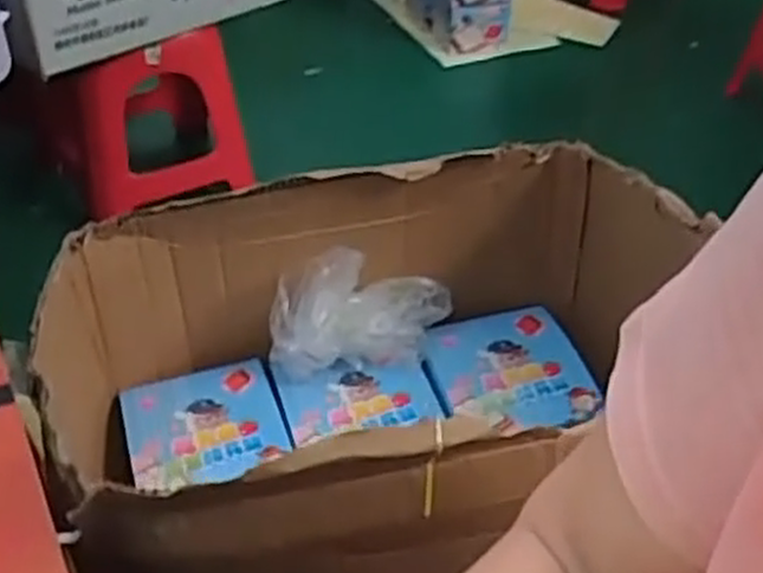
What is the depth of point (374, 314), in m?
0.856
